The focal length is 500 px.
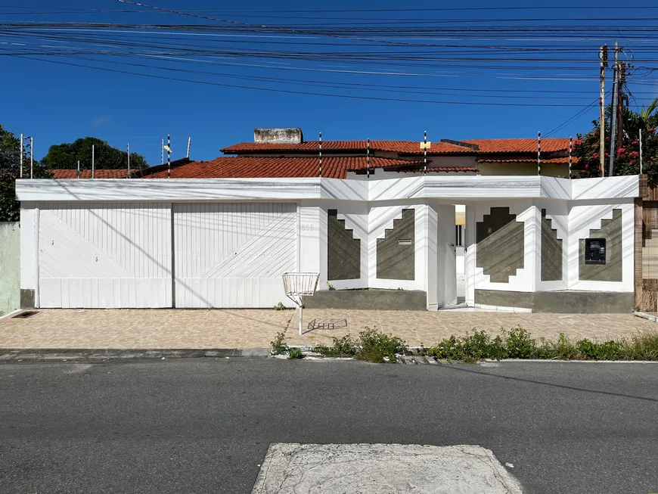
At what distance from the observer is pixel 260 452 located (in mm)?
4012

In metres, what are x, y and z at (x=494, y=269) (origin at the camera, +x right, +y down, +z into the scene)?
(3.70, 0.51, 11.24)

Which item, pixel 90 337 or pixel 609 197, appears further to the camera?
pixel 609 197

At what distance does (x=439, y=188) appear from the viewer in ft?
35.5

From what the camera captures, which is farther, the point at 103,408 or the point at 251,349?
the point at 251,349

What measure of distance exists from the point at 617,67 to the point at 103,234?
553 inches

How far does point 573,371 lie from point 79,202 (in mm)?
10174

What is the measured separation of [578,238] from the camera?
1133 cm

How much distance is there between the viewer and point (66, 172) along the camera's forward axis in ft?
69.7

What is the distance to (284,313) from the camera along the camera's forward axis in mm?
10672

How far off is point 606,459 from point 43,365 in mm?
6842

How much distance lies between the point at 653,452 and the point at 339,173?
11839mm

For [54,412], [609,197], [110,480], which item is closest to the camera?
[110,480]

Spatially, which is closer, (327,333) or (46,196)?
(327,333)

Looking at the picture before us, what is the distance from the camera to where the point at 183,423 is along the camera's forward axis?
4.63m

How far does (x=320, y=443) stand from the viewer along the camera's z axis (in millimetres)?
4184

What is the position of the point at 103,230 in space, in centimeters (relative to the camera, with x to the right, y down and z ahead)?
(-499, -37, 1115)

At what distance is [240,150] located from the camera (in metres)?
19.8

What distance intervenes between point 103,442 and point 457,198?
872 cm

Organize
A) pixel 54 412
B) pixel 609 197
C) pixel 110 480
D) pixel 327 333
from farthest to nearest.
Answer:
pixel 609 197 → pixel 327 333 → pixel 54 412 → pixel 110 480

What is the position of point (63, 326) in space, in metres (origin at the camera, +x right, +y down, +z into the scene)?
(-4.90, 1.46, 9.26)

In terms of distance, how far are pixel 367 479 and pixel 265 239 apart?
26.5 feet

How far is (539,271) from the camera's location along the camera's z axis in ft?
35.5
